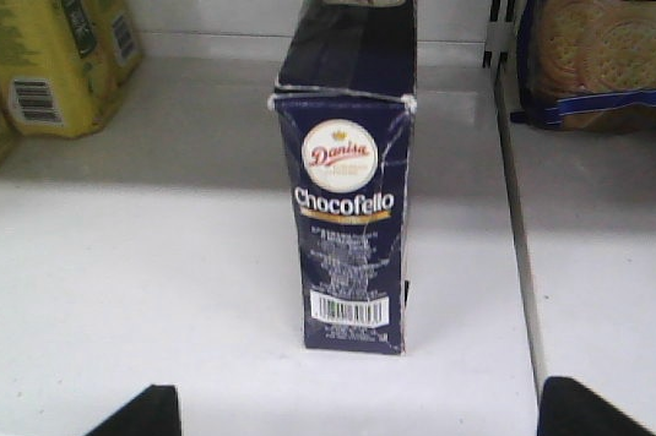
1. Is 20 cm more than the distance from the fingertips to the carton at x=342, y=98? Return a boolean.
True
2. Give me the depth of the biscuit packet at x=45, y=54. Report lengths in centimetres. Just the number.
35.2
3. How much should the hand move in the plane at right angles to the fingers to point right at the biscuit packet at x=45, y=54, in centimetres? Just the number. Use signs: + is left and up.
17.5, 6.2
